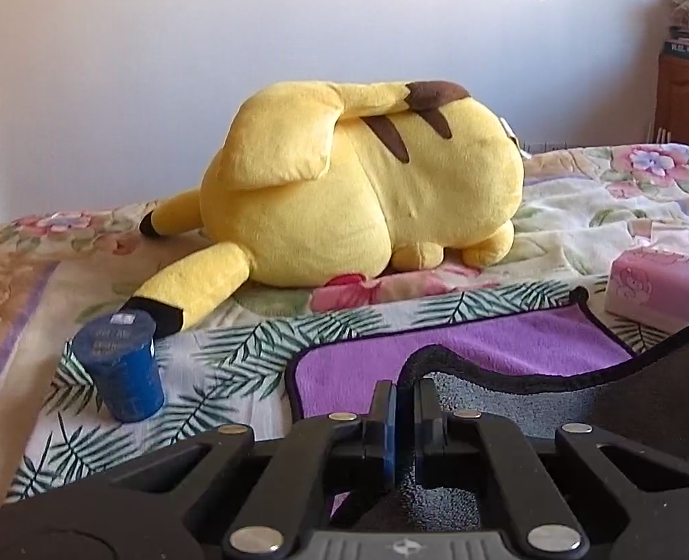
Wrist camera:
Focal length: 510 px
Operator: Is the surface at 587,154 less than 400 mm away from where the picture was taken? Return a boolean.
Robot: false
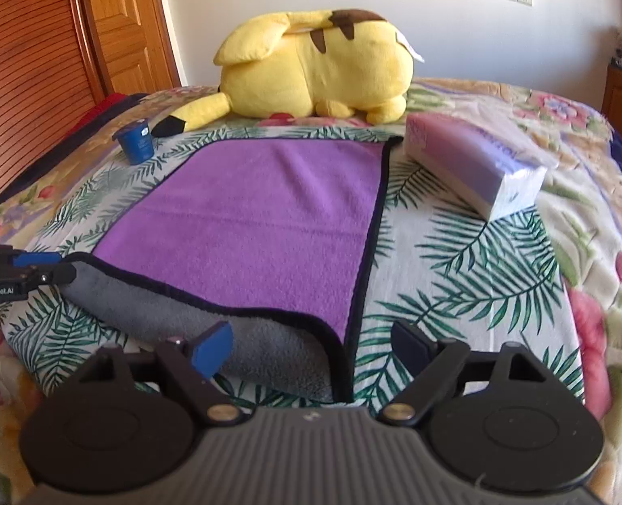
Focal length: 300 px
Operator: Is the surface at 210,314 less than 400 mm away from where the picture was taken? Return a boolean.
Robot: true
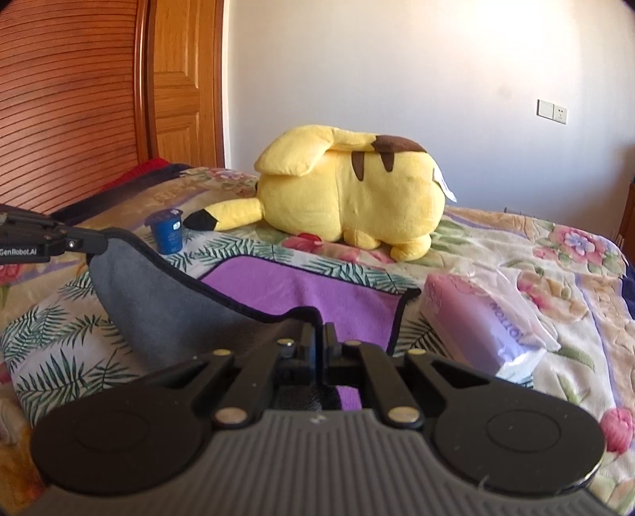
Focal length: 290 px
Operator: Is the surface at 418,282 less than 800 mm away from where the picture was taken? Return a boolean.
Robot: true
